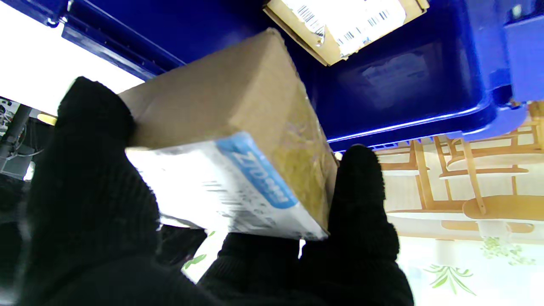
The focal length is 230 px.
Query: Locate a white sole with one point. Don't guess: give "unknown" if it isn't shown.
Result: unknown
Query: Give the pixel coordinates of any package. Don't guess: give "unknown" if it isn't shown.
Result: [237, 140]
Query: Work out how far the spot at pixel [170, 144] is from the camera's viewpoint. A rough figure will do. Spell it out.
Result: Seven centimetres
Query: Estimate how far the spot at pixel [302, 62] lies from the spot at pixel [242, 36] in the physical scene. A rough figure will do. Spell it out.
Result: Nine centimetres
